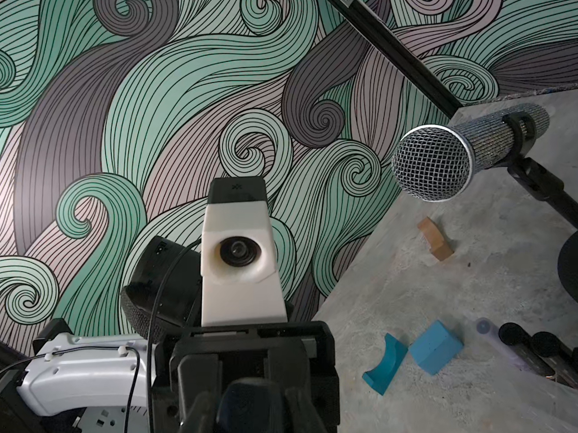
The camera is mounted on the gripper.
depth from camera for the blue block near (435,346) ~0.380 m
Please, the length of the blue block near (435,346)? ~0.055 m
